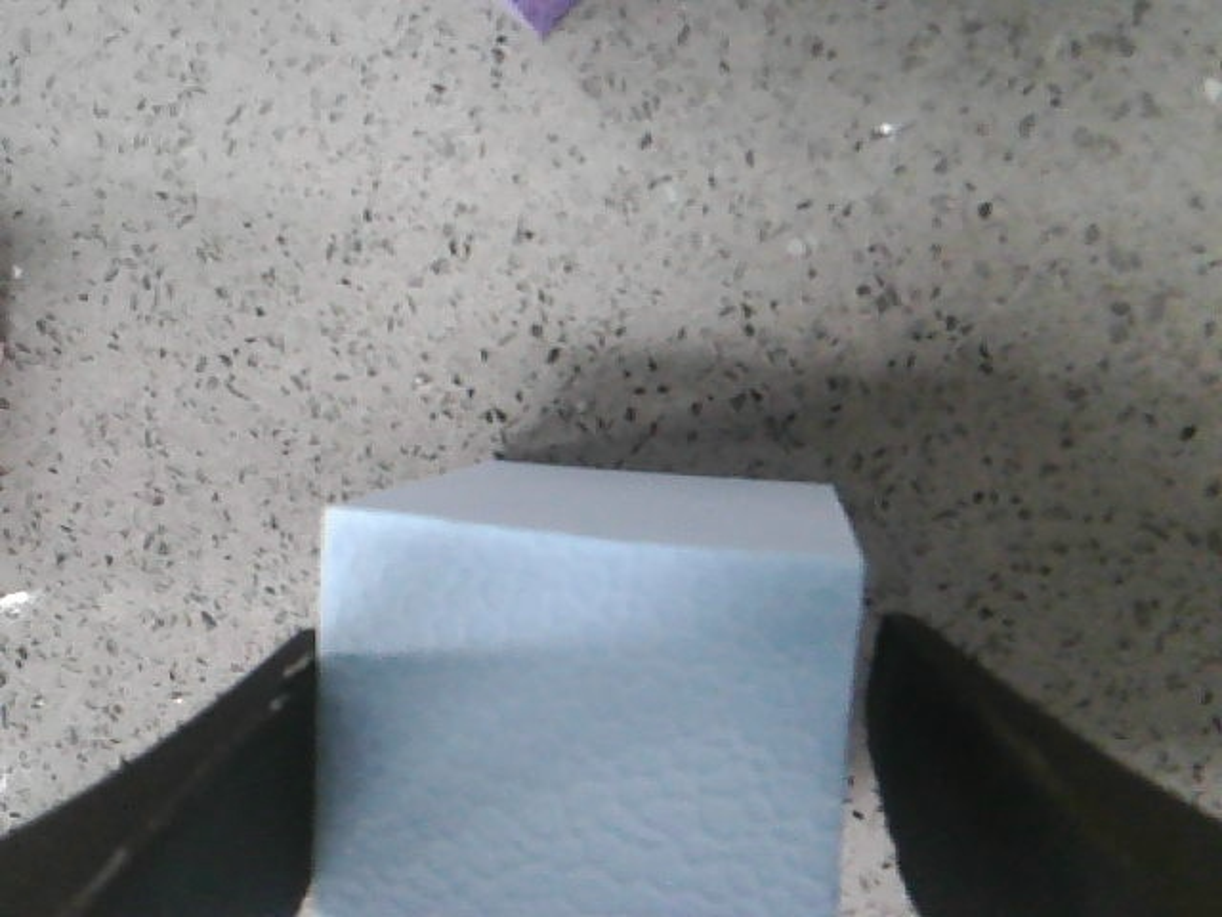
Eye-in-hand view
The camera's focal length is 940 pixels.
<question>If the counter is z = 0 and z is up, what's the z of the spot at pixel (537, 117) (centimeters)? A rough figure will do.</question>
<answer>0</answer>
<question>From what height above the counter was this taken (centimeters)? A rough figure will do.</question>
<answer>16</answer>
